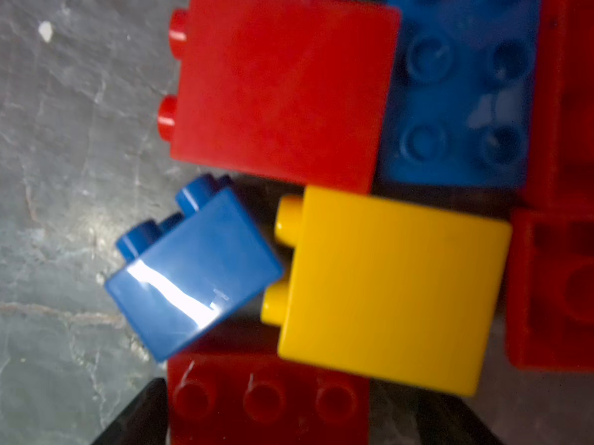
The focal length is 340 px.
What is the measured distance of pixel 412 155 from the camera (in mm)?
72

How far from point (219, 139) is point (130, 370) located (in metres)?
0.077

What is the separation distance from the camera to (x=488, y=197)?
0.093 m

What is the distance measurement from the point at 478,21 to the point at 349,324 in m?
0.065

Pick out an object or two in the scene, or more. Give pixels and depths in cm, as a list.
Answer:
- red brick (265,427): 8.1 cm

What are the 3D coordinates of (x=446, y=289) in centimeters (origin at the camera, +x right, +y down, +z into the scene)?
(2.8, 1.2, 6.4)

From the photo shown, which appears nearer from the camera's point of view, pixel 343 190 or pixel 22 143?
pixel 343 190

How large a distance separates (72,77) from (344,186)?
0.277ft

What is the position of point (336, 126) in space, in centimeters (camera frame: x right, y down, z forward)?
(0.7, -1.7, 6.2)

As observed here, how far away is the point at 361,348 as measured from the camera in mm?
66

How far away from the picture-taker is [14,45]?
9.2 centimetres

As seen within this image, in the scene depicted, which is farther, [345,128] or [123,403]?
[123,403]

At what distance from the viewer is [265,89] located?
61mm

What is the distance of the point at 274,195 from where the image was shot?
94mm

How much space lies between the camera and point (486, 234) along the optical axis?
0.063 meters

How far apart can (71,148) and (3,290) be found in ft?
0.151

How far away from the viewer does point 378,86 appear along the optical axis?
0.201 ft
